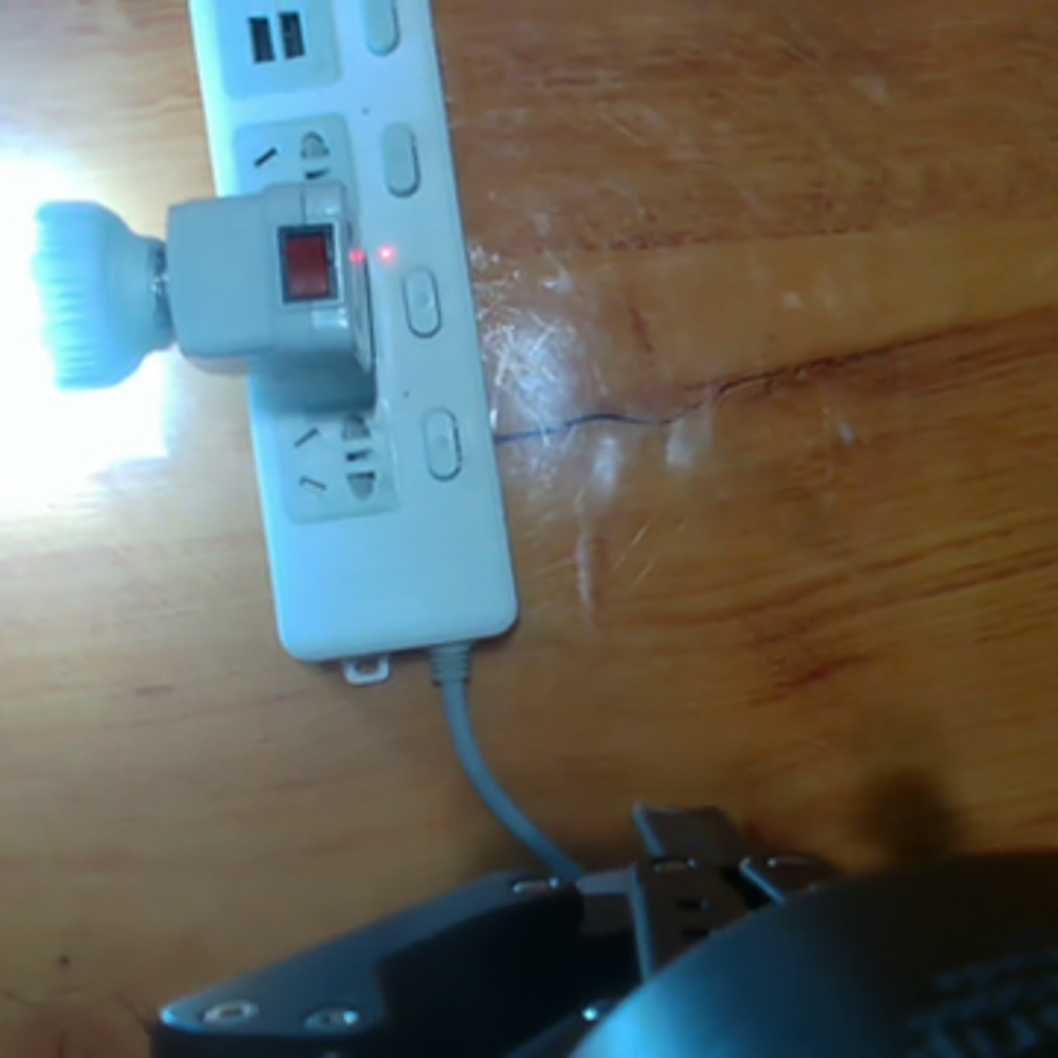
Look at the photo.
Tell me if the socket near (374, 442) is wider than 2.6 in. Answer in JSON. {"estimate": false}
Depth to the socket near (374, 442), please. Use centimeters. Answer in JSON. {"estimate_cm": 39.1}
